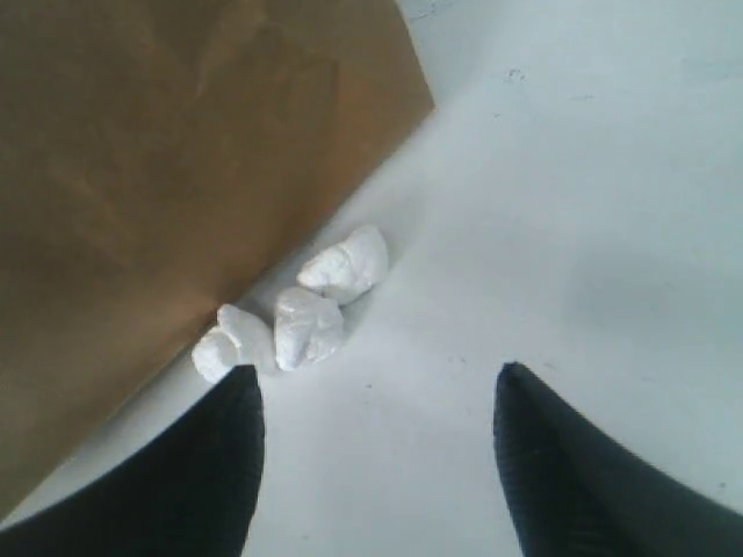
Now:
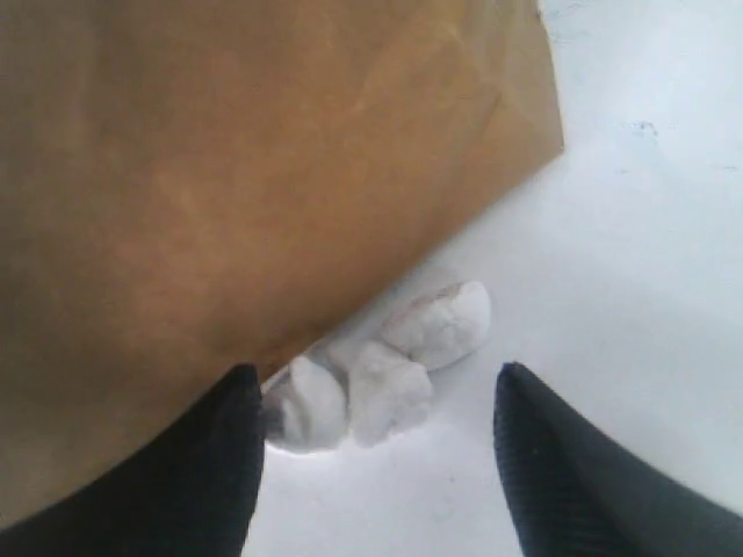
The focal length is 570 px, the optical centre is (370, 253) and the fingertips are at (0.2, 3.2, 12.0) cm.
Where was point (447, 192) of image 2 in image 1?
[322, 153]
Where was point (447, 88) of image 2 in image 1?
[278, 63]
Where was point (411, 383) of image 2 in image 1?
[326, 317]
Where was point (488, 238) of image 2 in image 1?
[383, 190]
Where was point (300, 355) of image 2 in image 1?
[225, 303]
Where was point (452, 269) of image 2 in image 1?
[355, 220]
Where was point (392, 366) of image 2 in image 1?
[309, 305]
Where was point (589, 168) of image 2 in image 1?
[465, 117]
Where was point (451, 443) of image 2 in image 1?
[363, 360]
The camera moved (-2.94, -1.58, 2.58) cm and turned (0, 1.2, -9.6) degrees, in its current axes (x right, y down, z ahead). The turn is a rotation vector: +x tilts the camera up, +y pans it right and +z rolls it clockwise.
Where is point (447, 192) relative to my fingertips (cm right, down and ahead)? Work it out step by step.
Same point in image 1: (322, 153)
Lens distortion: small
With the camera's turn undone = (322, 153) rotated by (0, -1.2, 9.6) degrees = (327, 145)
Disparity in x = 327 − 447 = -120 px
Pixels from centre = 327 − 370 = -43 px
Depth = (focal length × move right − pixels from centre × move ahead) ÷ disparity = (570 × (-2.94) − (-43) × 2.58) ÷ (-120) = (-1675.8 − (-110.94)) ÷ (-120) = -1564.86 ÷ (-120) = 13.0 cm
Right of the camera = (x − centre x) × depth ÷ focal length = (447 − 370) × 13.0 ÷ 570 = 1.8 cm
Down from the camera = (y − centre y) × depth ÷ focal length = (192 − 253) × 13.0 ÷ 570 = -1.4 cm
From the fingertips = (right, down, depth) − fingertips = (1.8, -1.4, 13.0) − (0.2, 3.2, 12.0) = (1.6, -4.6, 1.0) cm
Would the fingertips close on that exact spot? no
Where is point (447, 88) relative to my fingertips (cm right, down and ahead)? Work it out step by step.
Same point in image 1: (278, 63)
Lens distortion: small
With the camera's turn undone = (278, 63) rotated by (0, -1.2, 9.6) degrees = (299, 49)
Disparity in x = 299 − 447 = -148 px
Pixels from centre = 299 − 370 = -71 px
Depth = (focal length × move right − pixels from centre × move ahead) ÷ disparity = (570 × (-2.94) − (-71) × 2.58) ÷ (-148) = (-1675.8 − (-183.18)) ÷ (-148) = -1492.62 ÷ (-148) = 10.1 cm
Right of the camera = (x − centre x) × depth ÷ focal length = (447 − 370) × 10.1 ÷ 570 = 1.4 cm
Down from the camera = (y − centre y) × depth ÷ focal length = (88 − 253) × 10.1 ÷ 570 = -2.9 cm
From the fingertips = (right, down, depth) − fingertips = (1.4, -2.9, 10.1) − (0.2, 3.2, 12.0) = (1.2, -6.1, -1.9) cm
Would the fingertips close on that exact spot? no
